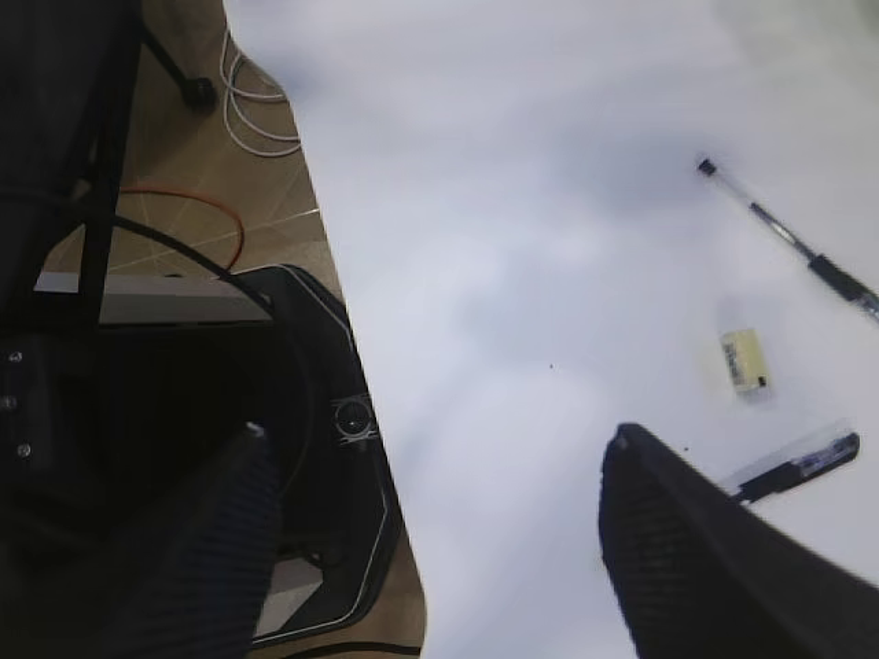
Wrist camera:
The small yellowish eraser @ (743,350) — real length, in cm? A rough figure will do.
Approximately 3cm
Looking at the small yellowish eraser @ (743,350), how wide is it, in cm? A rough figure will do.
Approximately 2cm
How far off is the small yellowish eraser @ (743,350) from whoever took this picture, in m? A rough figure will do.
Approximately 0.36m
